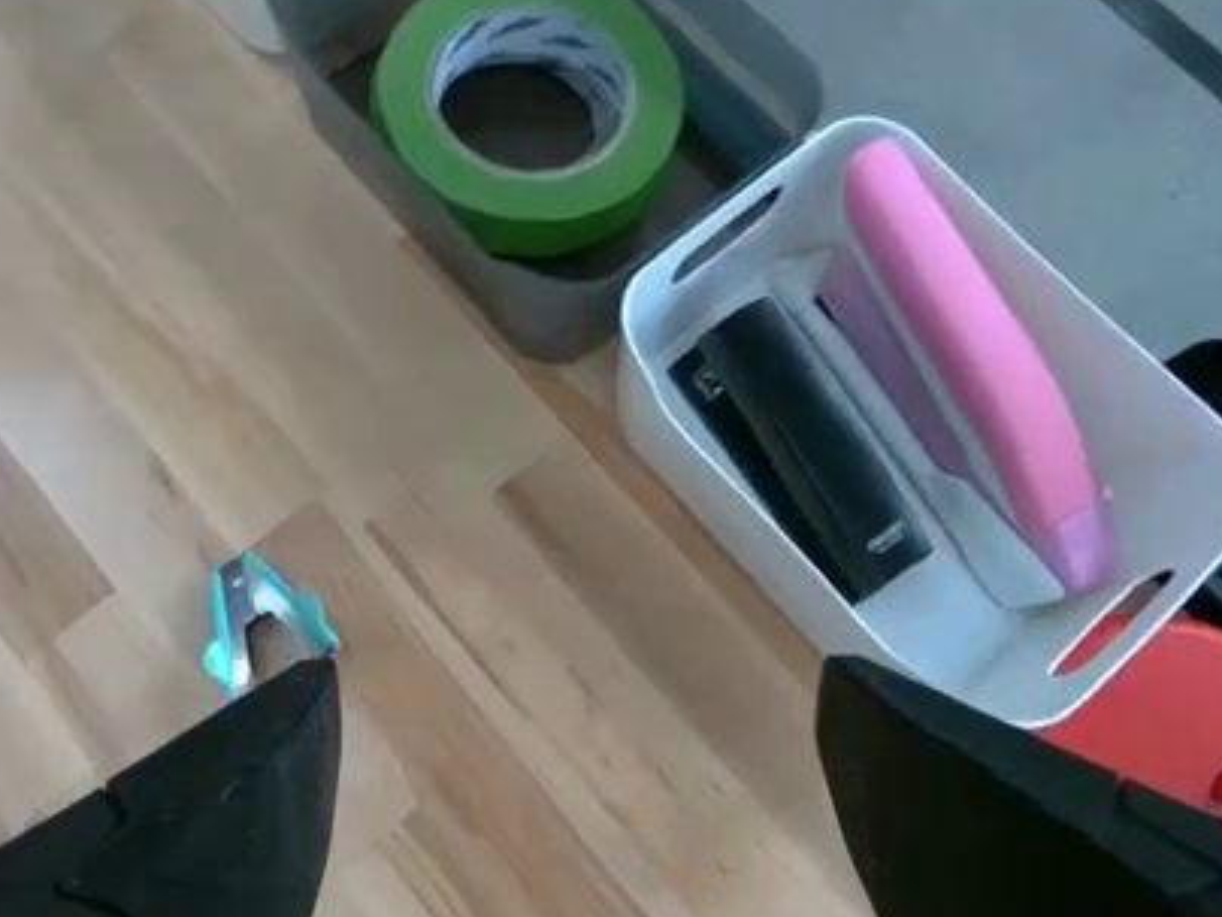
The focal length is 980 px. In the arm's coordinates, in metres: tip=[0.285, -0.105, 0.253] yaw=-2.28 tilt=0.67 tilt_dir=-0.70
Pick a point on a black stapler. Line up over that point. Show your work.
Black stapler: at (818, 437)
Spot straight below the gripper: (534, 796)
Gap right in the picture ≈ 0.104 m
Gap up in the picture ≈ 0.126 m
Picture right, in the arm's axes = (cos(yaw), sin(yaw)) = (cos(-2.28), sin(-2.28)) = (-0.651, -0.759)
Picture up, in the arm's axes = (-sin(yaw), cos(yaw)) = (0.759, -0.651)
Move = gap right × picture right + gap up × picture up = 0.104 × (-0.651, -0.759) + 0.126 × (0.759, -0.651) = (0.028, -0.161) m
Goal = tip + move = (0.285, -0.105) + (0.028, -0.161) = (0.313, -0.266) m
Distance to move = √(0.028² + (-0.161)²) = 0.163 m
Already lined up (within 0.02 m)? 0.163 ≥ 0.02, so no
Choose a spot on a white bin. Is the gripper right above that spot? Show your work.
White bin: at (1166, 437)
Spot straight below the gripper: (534, 796)
Gap right in the picture ≈ 0.221 m
Gap up in the picture ≈ 0.119 m
Picture right, in the arm's axes = (cos(yaw), sin(yaw)) = (cos(-2.28), sin(-2.28)) = (-0.651, -0.759)
Picture up, in the arm's axes = (-sin(yaw), cos(yaw)) = (0.759, -0.651)
Move = gap right × picture right + gap up × picture up = 0.221 × (-0.651, -0.759) + 0.119 × (0.759, -0.651) = (-0.054, -0.245) m
Goal = tip + move = (0.285, -0.105) + (-0.054, -0.245) = (0.231, -0.350) m
Distance to move = √((-0.054)² + (-0.245)²) = 0.251 m
Lined up (within 0.02 m)? 0.251 ≥ 0.02, so no
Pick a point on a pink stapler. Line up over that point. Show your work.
Pink stapler: at (969, 346)
Spot straight below the gripper: (534, 796)
Gap right in the picture ≈ 0.150 m
Gap up in the picture ≈ 0.147 m
Picture right, in the arm's axes = (cos(yaw), sin(yaw)) = (cos(-2.28), sin(-2.28)) = (-0.651, -0.759)
Picture up, in the arm's axes = (-sin(yaw), cos(yaw)) = (0.759, -0.651)
Move = gap right × picture right + gap up × picture up = 0.150 × (-0.651, -0.759) + 0.147 × (0.759, -0.651) = (0.014, -0.210) m
Goal = tip + move = (0.285, -0.105) + (0.014, -0.210) = (0.299, -0.315) m
Distance to move = √(0.014² + (-0.210)²) = 0.210 m
Already lined up (within 0.02 m)? 0.210 ≥ 0.02, so no
